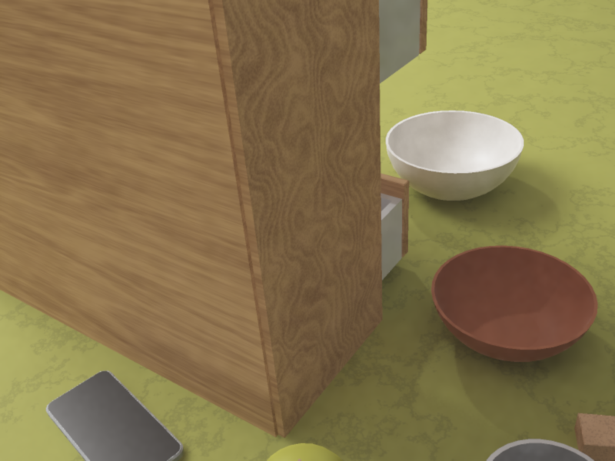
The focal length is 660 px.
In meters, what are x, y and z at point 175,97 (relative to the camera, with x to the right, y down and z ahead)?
(-0.085, -0.086, 0.427)

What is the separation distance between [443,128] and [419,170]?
160 millimetres

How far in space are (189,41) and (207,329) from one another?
10.02 inches

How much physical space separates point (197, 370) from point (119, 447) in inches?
3.65

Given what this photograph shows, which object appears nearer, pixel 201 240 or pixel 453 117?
pixel 201 240

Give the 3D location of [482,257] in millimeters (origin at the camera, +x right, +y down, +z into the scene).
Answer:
(187, 29, 707)

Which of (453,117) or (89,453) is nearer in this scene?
(89,453)

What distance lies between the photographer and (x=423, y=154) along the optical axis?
94.7 centimetres

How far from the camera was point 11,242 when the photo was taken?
0.70m

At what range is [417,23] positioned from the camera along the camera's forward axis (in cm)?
62.9

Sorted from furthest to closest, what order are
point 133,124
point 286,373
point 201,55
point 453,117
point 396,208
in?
point 453,117, point 396,208, point 286,373, point 133,124, point 201,55

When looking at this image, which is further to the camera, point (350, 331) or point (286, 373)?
point (350, 331)

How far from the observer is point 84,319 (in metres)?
0.69

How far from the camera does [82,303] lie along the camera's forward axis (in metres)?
0.67

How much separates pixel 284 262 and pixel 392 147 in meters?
0.45

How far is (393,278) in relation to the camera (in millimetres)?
754

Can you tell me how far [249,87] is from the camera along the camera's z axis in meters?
0.41

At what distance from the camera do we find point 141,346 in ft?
2.12

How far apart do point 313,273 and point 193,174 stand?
14.1cm

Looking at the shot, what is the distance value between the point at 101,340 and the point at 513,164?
0.53 meters

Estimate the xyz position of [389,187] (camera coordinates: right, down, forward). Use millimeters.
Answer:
(89, -46, 717)

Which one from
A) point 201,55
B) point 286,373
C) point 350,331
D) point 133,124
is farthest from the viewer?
point 350,331

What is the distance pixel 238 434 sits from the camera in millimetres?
591
